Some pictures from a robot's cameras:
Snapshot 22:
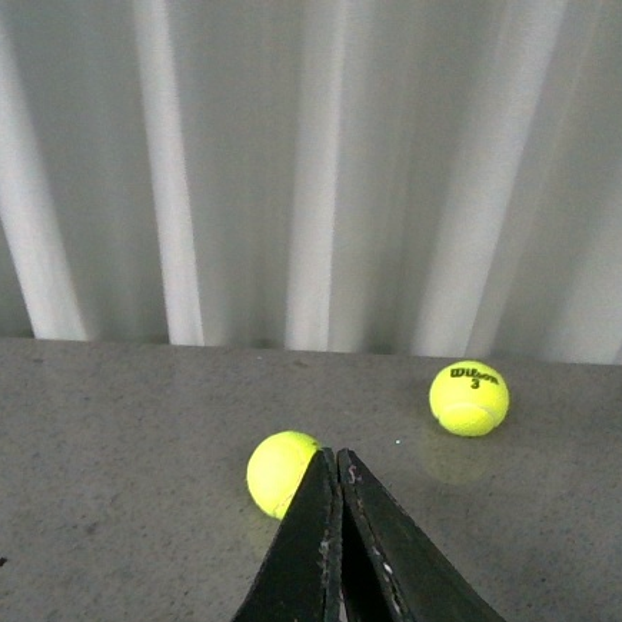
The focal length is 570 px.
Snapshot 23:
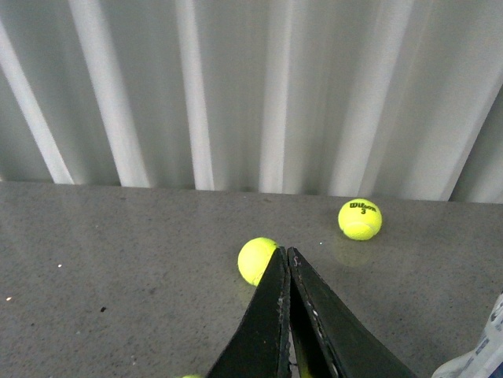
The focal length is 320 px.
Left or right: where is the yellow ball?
right
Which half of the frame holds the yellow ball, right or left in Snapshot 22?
right
